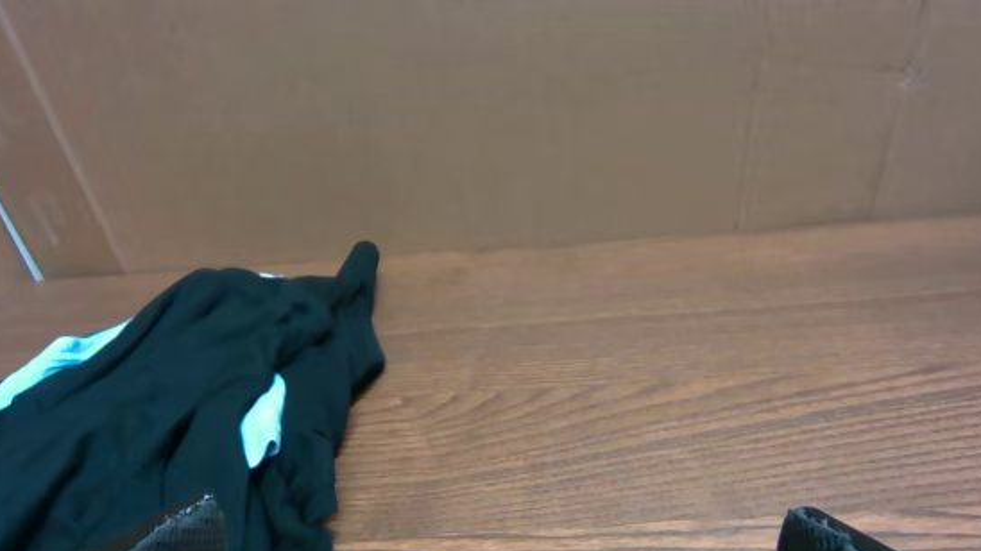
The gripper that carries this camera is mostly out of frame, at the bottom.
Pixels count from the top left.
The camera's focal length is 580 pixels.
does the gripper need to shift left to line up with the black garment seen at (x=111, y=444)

yes

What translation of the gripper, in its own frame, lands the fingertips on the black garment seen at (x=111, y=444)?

left 21.6 centimeters, down 12.7 centimeters, forward 18.4 centimeters

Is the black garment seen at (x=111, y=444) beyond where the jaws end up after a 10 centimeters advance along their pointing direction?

yes

